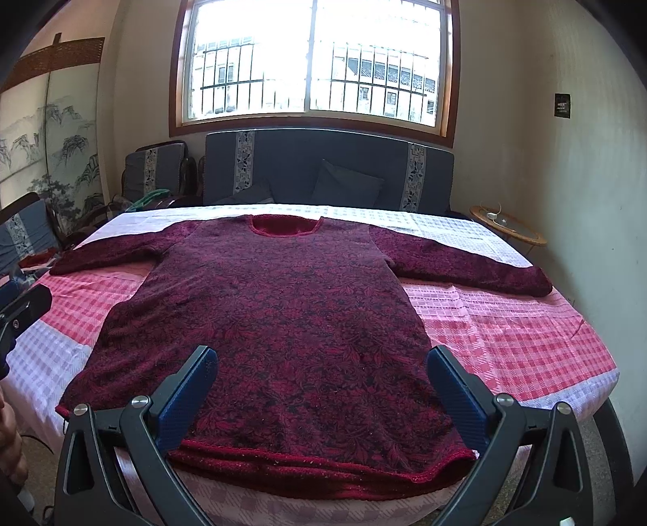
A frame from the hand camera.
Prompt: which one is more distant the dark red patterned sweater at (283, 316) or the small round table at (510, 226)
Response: the small round table

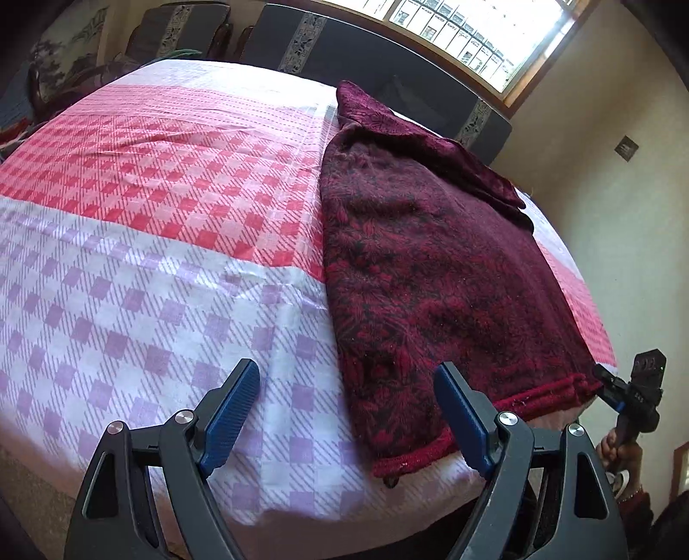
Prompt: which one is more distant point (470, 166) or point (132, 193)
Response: point (470, 166)

